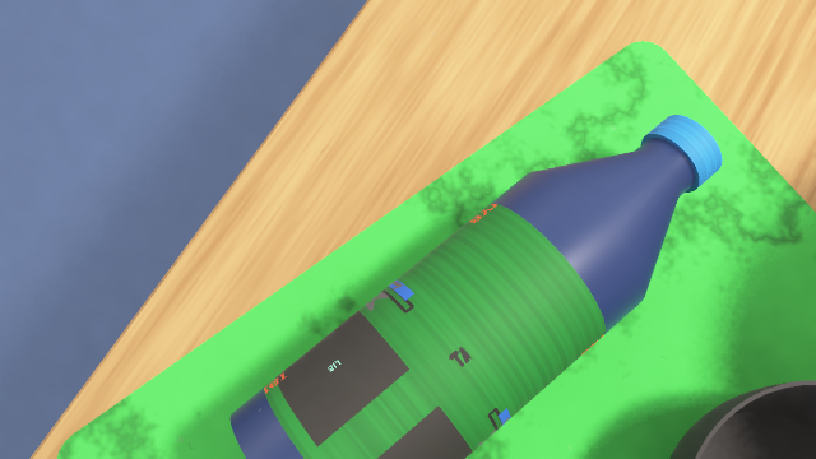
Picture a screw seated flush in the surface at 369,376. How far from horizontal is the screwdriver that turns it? about 74 degrees
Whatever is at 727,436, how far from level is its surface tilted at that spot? about 0 degrees
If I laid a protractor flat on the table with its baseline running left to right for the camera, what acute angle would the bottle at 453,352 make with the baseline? about 40 degrees
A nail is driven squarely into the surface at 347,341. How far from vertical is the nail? about 47 degrees
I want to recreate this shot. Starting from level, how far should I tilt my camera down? about 75 degrees
